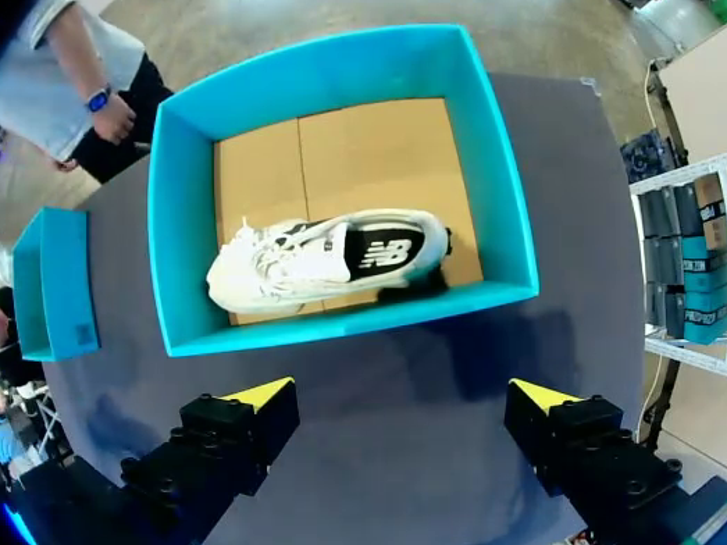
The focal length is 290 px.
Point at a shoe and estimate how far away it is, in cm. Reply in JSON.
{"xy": [282, 266], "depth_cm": 27.1}
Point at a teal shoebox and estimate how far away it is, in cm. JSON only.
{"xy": [394, 61], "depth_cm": 27.6}
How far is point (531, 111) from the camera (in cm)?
37.4
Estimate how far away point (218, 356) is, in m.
0.363
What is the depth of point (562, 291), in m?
0.382
